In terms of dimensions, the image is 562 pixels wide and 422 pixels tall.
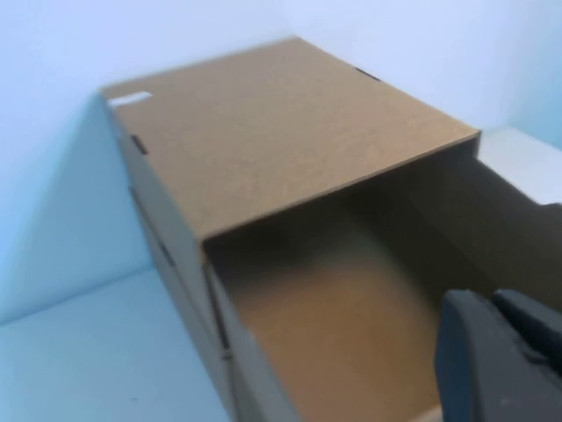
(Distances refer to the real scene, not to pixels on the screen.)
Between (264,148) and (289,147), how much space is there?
2.2 cm

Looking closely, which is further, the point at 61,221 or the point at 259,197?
the point at 61,221

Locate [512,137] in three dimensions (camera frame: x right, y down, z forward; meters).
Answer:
(0.442, -0.150, 0.999)

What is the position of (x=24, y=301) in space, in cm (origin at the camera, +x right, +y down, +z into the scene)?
(-32.8, 10.8, 70.2)

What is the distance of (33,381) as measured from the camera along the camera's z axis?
2.095 ft

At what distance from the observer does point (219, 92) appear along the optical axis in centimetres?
56.8

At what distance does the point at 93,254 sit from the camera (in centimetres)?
70.7

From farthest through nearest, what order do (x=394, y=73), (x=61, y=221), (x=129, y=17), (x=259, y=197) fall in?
(x=394, y=73) > (x=61, y=221) > (x=129, y=17) > (x=259, y=197)

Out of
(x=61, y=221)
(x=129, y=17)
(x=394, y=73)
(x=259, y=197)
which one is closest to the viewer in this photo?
(x=259, y=197)

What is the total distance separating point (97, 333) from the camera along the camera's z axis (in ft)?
2.26

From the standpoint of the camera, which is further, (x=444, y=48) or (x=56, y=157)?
(x=444, y=48)

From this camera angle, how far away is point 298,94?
55.2 cm

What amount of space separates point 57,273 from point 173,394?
9.09 inches

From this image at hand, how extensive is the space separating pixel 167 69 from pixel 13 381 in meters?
0.41

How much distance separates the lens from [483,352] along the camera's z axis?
0.273ft

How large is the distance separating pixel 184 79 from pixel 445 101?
1.527 feet

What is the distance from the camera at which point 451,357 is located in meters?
0.09

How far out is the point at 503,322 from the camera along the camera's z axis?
9.6 cm

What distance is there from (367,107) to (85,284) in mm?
452

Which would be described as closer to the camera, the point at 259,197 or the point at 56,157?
the point at 259,197

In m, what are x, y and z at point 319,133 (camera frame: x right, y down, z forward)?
(0.040, -0.078, 0.486)

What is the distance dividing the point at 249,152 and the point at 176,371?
1.000 feet

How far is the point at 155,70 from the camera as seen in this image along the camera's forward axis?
0.60 metres
